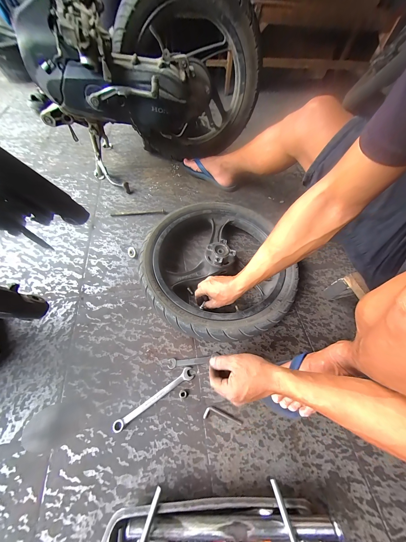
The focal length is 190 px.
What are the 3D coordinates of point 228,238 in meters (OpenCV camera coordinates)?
(0.091, -0.112, 0.662)

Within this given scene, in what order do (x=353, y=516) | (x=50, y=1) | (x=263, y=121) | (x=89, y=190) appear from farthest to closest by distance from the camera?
(x=263, y=121)
(x=89, y=190)
(x=50, y=1)
(x=353, y=516)

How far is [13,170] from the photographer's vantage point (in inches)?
9.26

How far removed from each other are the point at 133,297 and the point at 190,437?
34.7 cm

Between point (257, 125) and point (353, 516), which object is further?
point (257, 125)

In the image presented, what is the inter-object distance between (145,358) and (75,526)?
269 mm

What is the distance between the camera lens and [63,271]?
56.3cm

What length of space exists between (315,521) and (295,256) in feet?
1.38

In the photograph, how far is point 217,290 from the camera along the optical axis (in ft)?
1.48

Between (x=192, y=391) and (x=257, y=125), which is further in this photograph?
(x=257, y=125)

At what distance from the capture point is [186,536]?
0.29m

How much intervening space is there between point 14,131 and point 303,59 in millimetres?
1781

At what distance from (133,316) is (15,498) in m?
0.35

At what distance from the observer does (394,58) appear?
93.7cm

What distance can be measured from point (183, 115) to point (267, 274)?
59.5 cm

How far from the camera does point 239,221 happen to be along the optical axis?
630 mm

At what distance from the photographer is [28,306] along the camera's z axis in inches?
9.35

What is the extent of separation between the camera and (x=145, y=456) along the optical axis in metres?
0.37

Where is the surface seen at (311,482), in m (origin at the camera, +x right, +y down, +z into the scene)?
(0.207, 0.401, 0.360)

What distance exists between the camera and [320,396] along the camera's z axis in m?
0.28

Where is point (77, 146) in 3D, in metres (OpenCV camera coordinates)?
(-0.597, -0.591, 0.902)

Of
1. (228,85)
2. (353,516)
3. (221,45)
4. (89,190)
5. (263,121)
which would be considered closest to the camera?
(353,516)

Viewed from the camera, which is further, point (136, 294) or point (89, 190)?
point (89, 190)
